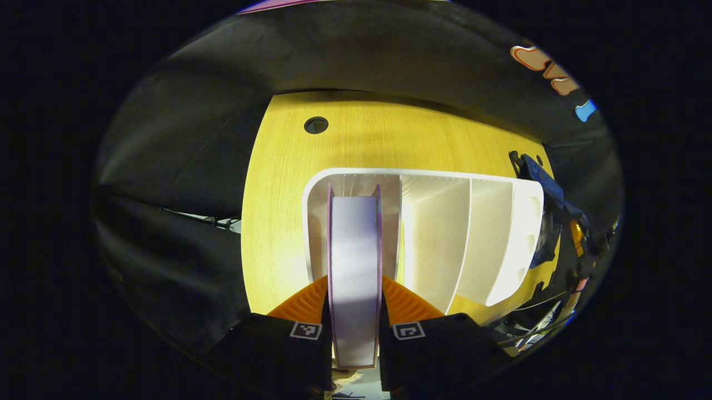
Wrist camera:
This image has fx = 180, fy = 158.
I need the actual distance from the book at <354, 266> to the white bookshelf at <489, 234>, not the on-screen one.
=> About 9.5 in
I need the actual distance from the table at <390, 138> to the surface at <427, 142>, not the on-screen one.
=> About 3.7 in
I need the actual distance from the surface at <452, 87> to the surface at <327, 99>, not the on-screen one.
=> About 11.9 in
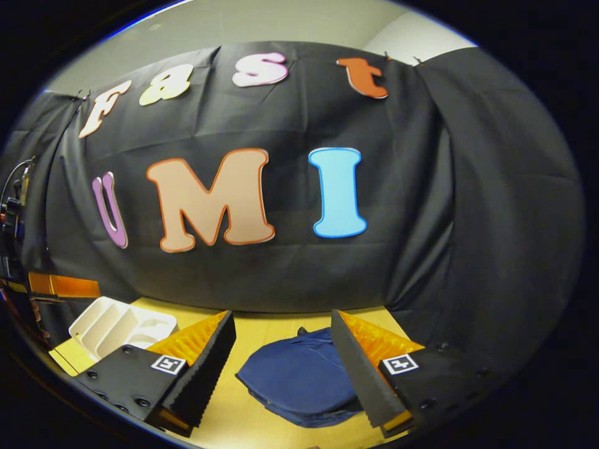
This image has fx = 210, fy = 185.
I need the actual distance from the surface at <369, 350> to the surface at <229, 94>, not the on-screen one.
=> About 29.0 in
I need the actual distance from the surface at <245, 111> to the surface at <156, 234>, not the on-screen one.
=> About 20.5 in
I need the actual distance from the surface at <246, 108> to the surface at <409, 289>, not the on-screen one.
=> About 35.0 in
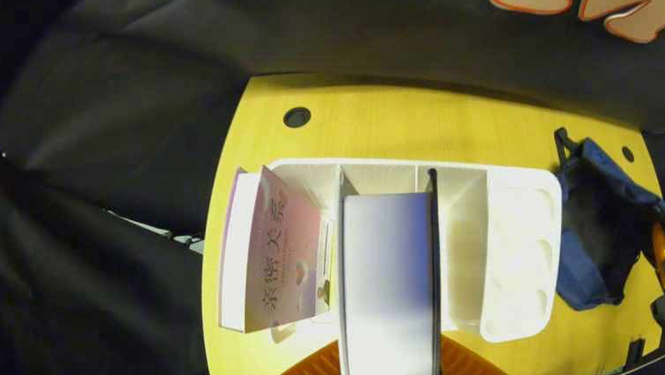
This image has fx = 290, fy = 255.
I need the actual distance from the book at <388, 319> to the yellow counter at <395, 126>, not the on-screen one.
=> About 18.2 in
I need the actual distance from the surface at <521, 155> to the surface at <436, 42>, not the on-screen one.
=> About 11.7 in
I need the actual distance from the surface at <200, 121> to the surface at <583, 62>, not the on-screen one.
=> About 30.7 in
